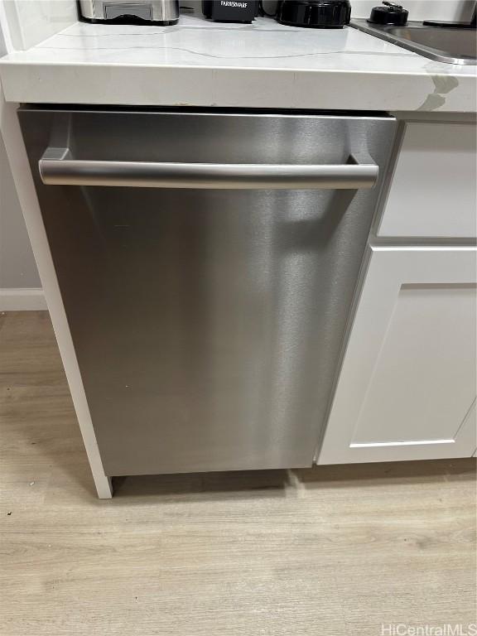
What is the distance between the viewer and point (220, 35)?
29.8 inches

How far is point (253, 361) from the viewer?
0.79 meters

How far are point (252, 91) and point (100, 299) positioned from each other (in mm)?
357

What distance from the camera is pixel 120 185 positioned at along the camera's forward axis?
567 millimetres

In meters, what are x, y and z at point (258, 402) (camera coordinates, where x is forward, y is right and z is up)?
(0.86, 0.04, -0.16)

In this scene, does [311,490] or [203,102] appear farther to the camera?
[311,490]

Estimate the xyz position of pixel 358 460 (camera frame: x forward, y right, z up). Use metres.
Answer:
(1.02, 0.27, -0.31)

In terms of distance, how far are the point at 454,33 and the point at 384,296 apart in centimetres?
58

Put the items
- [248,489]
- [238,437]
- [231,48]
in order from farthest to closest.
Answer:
[248,489] → [238,437] → [231,48]

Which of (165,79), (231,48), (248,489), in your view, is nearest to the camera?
(165,79)

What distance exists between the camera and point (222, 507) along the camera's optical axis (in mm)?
1072

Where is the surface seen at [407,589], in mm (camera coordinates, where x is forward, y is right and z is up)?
(948, 348, -558)

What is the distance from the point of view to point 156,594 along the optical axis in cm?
92

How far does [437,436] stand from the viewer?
1.00 meters

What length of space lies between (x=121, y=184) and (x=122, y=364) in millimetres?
326

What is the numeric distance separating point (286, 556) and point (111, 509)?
1.33 feet

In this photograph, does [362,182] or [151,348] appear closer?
[362,182]

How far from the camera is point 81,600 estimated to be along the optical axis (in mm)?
899

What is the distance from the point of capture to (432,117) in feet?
1.96

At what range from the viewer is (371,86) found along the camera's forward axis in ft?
1.84

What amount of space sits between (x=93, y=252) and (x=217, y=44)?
1.17ft

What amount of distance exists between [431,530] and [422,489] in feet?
0.34

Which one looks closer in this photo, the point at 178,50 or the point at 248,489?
the point at 178,50
